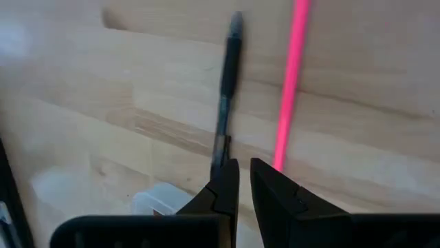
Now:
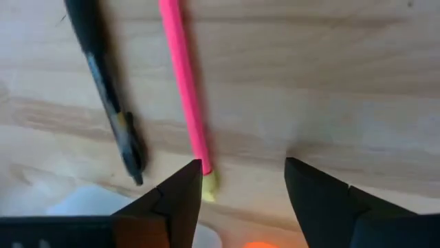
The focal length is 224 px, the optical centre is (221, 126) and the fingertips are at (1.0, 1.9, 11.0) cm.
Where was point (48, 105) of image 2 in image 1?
[163, 119]
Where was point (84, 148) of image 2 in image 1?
[172, 154]
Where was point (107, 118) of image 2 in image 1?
[214, 137]
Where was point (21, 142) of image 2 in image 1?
[120, 142]
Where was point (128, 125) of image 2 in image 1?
[225, 145]
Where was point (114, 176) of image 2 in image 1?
[189, 180]
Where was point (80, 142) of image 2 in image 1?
[171, 149]
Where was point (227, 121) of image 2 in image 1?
[302, 155]
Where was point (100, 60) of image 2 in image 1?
[228, 100]
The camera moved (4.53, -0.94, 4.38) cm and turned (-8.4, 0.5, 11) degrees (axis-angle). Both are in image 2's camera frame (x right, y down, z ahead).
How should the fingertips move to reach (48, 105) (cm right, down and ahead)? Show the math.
Match in image 1: (163, 119)
Lens distortion: small
Corrected for the turn = (163, 119) rotated by (8.4, -0.5, -11) degrees = (157, 98)
Parallax in x = 157 − 48 = 109 px
Pixels from centre = 157 − 221 = -64 px
Depth = (focal length × move right − pixels from centre × move ahead) / parallax = (224 × 4.53 − (-64) × 4.38) / 109 = (1014.72 − (-280.32)) / 109 = 1295.04 / 109 = 11.9 cm
Right of the camera ≈ -9.4 cm
Down from the camera ≈ -1.1 cm
Offset = (right, down, depth) − fingertips = (-9.4, -1.1, 11.9) − (1.0, 1.9, 11.0) = (-10.4, -3.0, 0.9) cm
If I closed now, would that point be between the fingertips? no
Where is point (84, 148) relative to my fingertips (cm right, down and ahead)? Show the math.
Match in image 1: (172, 154)
Lens distortion: small
Corrected for the turn = (172, 154) rotated by (8.4, -0.5, -11) degrees = (174, 130)
Parallax in x = 174 − 84 = 90 px
Pixels from centre = 174 − 221 = -47 px
Depth = (focal length × move right − pixels from centre × move ahead) / parallax = (224 × 4.53 − (-47) × 4.38) / 90 = (1014.72 − (-205.86)) / 90 = 1220.58 / 90 = 13.6 cm
Right of the camera ≈ -8.5 cm
Down from the camera ≈ 1.4 cm
Offset = (right, down, depth) − fingertips = (-8.5, 1.4, 13.6) − (1.0, 1.9, 11.0) = (-9.5, -0.5, 2.6) cm
If I closed now, would that point be between the fingertips? no
